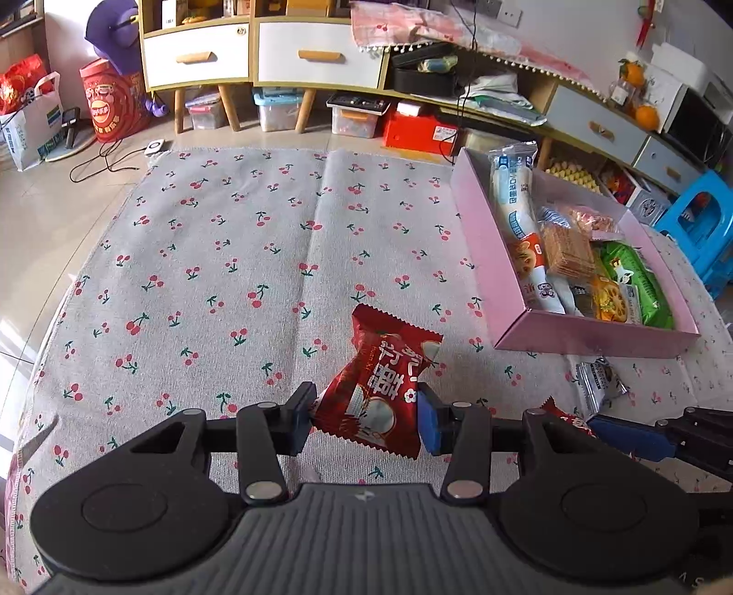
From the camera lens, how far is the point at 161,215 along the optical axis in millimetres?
241

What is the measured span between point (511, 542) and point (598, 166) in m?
1.69

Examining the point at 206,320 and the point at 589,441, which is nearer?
the point at 589,441

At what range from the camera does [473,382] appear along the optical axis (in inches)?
7.65

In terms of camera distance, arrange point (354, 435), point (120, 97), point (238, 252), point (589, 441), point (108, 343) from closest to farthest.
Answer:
point (589, 441) → point (354, 435) → point (108, 343) → point (238, 252) → point (120, 97)

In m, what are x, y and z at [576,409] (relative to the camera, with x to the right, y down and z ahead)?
(0.144, 0.067, 0.191)

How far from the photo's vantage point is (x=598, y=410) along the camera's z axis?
183mm

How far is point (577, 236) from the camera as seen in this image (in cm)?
21.3

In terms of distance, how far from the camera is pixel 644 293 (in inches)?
8.75

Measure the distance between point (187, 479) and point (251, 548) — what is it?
0.02 m

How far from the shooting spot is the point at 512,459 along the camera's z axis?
16.7 cm

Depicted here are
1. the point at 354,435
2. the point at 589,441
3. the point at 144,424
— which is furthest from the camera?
the point at 144,424

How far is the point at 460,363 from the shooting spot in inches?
7.91

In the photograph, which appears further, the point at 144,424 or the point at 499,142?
the point at 499,142

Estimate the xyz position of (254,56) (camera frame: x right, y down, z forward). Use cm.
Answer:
(-30.4, -71.4, 72.5)

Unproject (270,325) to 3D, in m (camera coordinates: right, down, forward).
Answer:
(-0.056, 0.009, 0.200)

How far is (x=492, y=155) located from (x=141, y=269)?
30.6cm

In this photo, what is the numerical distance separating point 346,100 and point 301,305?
35.86 inches

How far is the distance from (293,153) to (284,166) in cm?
2.6

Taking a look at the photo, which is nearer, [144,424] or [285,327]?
[144,424]

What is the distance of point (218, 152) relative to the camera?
305mm

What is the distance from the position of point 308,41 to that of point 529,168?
0.81 m

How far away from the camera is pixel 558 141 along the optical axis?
3.260 ft
